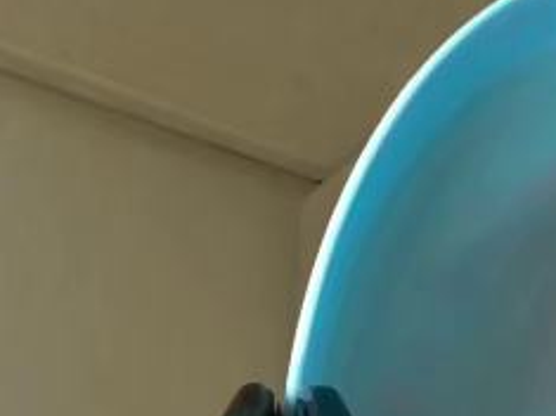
**Question:** Can you tell if pixel (74,334) is more than 0.3m away from the camera? Format: JSON
**Answer:** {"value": true}

**Question:** Quick check: how far is pixel (31,239) from pixel (308,88), in meters? Format: JSON
**Answer:** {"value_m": 0.32}

**Question:** Pixel (74,334) and pixel (159,358): distance, in meters? Format: JSON
**Answer:** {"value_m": 0.09}

**Question:** In this picture, how far from the camera is pixel (268,119), in meters? Format: JSON
**Answer:** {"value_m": 0.85}

**Question:** Find the distance between pixel (278,79) and pixel (268,119). (Unit: meters) Format: JSON
**Answer:** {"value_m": 0.08}

**Question:** the camera and pixel (308,88) less than 2m apart? Format: JSON
**Answer:** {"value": true}

**Question:** For this image, determine the depth of pixel (278,79). (Unit: meters) Format: JSON
**Answer:** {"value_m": 0.78}

